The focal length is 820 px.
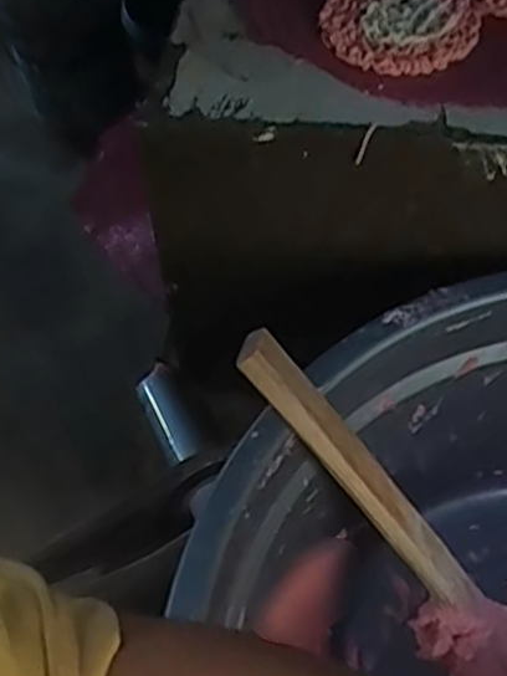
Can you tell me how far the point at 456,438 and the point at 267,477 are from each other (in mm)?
161

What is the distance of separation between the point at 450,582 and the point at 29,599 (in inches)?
9.53

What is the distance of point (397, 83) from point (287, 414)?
0.171m

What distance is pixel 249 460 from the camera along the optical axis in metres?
0.353

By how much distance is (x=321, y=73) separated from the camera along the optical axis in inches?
15.69

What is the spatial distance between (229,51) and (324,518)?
0.243m

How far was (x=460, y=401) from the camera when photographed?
17.61 inches

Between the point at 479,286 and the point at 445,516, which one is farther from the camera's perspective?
the point at 445,516

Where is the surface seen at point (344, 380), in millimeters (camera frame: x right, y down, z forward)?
(42, 20, 385)

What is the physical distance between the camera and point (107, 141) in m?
0.668

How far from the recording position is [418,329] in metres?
0.395

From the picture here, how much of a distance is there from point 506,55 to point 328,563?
0.292m

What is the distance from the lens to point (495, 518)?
0.512 m

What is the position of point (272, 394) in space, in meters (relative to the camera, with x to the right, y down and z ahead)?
(0.008, 0.023, 0.339)

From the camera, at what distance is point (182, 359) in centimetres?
56.2

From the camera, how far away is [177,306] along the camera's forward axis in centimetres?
50.3

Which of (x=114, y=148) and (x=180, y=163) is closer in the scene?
(x=180, y=163)

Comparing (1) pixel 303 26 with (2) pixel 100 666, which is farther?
(1) pixel 303 26

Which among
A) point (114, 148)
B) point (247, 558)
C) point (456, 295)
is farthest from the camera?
point (114, 148)

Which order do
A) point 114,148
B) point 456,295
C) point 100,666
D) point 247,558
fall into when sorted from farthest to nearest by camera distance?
point 114,148, point 456,295, point 247,558, point 100,666

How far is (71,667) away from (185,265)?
289 mm

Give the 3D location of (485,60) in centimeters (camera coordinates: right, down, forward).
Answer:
(11.3, -13.5, 40.1)

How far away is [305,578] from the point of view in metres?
0.476
